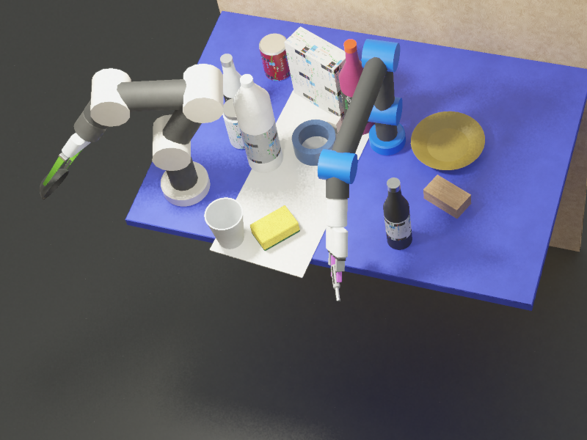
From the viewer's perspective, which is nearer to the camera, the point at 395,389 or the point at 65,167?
the point at 65,167

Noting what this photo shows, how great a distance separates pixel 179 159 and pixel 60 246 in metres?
1.315

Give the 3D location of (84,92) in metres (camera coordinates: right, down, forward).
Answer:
(-0.742, -0.453, 4.629)

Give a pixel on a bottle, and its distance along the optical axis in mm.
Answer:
[397, 217], 2955 mm

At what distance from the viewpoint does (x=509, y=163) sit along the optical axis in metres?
3.167

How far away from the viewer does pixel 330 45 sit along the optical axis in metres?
3.184

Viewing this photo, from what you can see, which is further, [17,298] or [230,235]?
[17,298]

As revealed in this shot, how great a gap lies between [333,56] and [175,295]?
4.036 ft

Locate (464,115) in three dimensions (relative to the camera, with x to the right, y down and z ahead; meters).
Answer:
(0.424, -0.260, 3.238)

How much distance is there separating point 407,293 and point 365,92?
1.192 m

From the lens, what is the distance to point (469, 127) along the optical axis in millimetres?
3226

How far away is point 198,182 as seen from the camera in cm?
321.0

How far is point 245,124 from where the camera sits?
3.086 metres

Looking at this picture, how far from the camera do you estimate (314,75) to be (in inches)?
127.08

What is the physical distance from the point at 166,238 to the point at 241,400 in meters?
0.648

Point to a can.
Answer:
[274, 56]

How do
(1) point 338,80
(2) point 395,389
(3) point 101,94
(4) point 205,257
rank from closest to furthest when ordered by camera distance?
(3) point 101,94, (1) point 338,80, (2) point 395,389, (4) point 205,257

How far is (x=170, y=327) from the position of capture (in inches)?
159.17

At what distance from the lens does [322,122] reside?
10.648 ft
